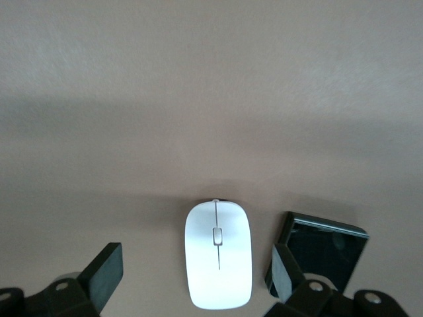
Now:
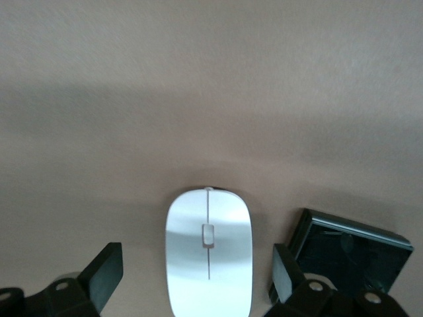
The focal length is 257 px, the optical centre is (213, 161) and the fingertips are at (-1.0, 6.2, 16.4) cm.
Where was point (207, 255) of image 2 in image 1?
[217, 251]
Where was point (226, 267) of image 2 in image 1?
[232, 259]
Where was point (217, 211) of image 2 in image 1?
[224, 217]
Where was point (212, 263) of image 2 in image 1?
[221, 257]
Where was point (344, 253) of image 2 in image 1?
[320, 244]
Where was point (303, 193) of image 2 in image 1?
[287, 200]
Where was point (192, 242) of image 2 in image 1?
[206, 242]
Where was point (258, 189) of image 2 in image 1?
[253, 199]
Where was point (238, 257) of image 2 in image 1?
[241, 252]
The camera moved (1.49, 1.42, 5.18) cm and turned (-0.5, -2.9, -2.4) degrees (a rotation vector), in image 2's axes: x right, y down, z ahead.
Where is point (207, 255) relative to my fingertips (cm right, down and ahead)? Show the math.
Match in image 1: (217, 251)
Lens distortion: small
With the camera's turn undone = (217, 251) rotated by (0.5, 2.9, 2.4) degrees = (226, 249)
Shift in x = 226 - 207 = 19 px
Pixels from centre = 226 - 213 = 13 px
Depth = (focal length * move right - pixels from centre * move ahead) / shift = (257 * 1.49 - 13 * 5.18) / 19 = (382.93 - 67.34) / 19 = 315.59 / 19 = 16.6 cm
Right of the camera = (x - centre x) * depth / focal length = (207 - 213) * 16.6 / 257 = -0.4 cm
Down from the camera = (y - centre y) * depth / focal length = (255 - 161) * 16.6 / 257 = 6.1 cm
From the fingertips = (right, down, depth) - fingertips = (-0.4, 6.1, 16.6) - (-1.0, 6.2, 16.4) = (0.6, -0.1, 0.2) cm
Between the fingers? yes
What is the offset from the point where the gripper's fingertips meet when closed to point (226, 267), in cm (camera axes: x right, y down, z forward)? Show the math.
Match in image 1: (232, 259)
Lens distortion: small
With the camera's turn undone = (232, 259) rotated by (0.5, 2.9, 2.4) degrees = (241, 258)
Shift in x = 241 - 226 = 15 px
Pixels from centre = 241 - 213 = 28 px
Depth = (focal length * move right - pixels from centre * move ahead) / shift = (257 * 1.49 - 28 * 5.18) / 15 = (382.93 - 145.04) / 15 = 237.89 / 15 = 15.9 cm
Right of the camera = (x - centre x) * depth / focal length = (226 - 213) * 15.9 / 257 = 0.8 cm
Down from the camera = (y - centre y) * depth / focal length = (267 - 161) * 15.9 / 257 = 6.6 cm
From the fingertips = (right, down, depth) - fingertips = (0.8, 6.6, 15.9) - (-1.0, 6.2, 16.4) = (1.8, 0.4, -0.5) cm
Between the fingers? yes
